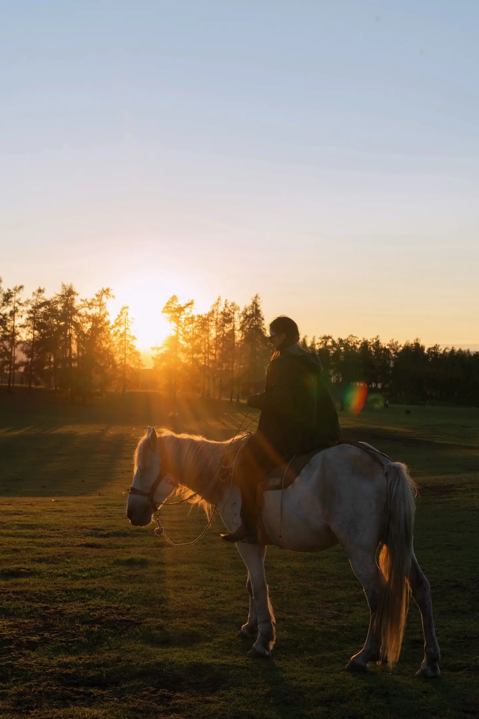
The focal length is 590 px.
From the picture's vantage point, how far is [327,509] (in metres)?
5.98

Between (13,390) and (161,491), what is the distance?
2941 inches

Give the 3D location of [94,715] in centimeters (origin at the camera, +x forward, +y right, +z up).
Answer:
(467, -115, -283)

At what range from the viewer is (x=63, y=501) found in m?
19.2

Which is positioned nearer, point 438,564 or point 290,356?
point 290,356

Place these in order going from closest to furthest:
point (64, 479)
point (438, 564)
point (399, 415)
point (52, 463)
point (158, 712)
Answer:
point (158, 712) < point (438, 564) < point (64, 479) < point (52, 463) < point (399, 415)

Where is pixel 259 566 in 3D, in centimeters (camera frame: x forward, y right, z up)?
(654, 22, -230)

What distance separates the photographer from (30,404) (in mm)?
67875

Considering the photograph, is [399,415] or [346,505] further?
[399,415]

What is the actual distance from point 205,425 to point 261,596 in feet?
153

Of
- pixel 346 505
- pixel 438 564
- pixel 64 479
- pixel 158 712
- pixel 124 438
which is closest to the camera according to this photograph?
pixel 158 712

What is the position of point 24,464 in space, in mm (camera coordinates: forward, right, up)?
(31391, -11503, -5587)

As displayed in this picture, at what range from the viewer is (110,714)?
4.71 meters

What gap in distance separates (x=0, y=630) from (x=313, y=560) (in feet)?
19.6

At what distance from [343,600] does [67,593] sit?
12.5ft

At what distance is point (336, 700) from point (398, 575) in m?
1.26

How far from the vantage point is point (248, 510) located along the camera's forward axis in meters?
6.45

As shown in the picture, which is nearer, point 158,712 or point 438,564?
point 158,712

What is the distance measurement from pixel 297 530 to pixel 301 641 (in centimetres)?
142

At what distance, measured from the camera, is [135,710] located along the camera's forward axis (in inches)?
190

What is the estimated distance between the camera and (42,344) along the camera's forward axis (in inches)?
3009

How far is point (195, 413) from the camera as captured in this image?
219 ft

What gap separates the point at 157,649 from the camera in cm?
616
